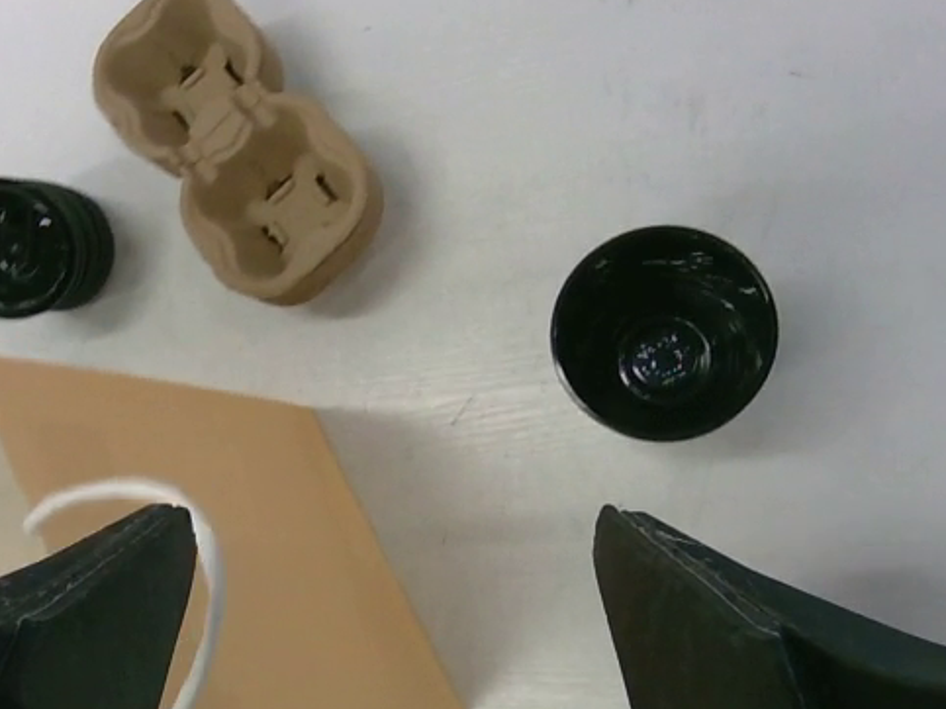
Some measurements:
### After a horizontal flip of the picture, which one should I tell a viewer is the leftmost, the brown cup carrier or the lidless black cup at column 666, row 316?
The lidless black cup

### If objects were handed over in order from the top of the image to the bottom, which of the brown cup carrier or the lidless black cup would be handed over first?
The brown cup carrier

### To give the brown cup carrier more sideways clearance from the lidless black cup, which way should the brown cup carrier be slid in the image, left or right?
Left

